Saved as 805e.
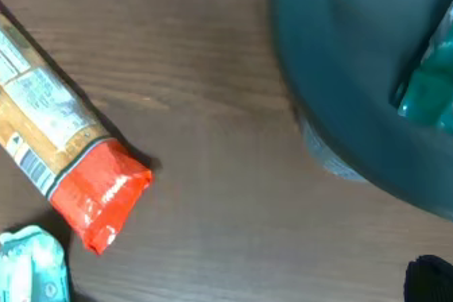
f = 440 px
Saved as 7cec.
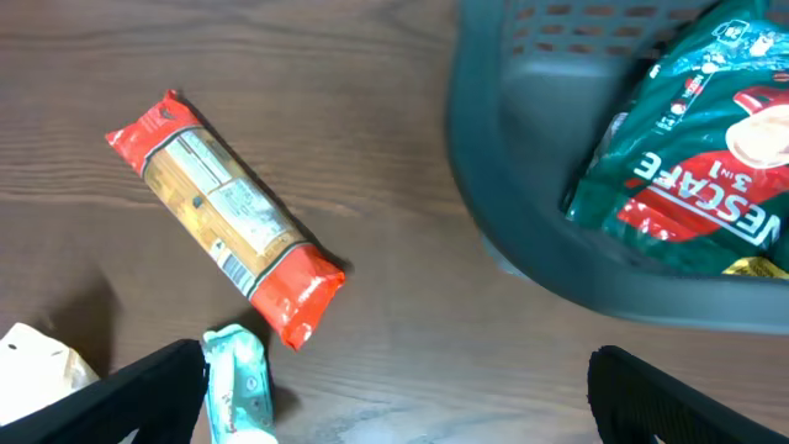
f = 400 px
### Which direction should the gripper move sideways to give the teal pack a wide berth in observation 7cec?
Left.

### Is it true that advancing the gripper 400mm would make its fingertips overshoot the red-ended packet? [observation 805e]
Yep.

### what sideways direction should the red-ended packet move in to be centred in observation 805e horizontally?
Right.

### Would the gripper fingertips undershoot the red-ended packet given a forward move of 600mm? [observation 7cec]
Nope.

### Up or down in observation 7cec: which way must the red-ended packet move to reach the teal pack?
Up.

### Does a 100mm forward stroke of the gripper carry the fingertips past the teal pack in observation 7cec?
Nope.

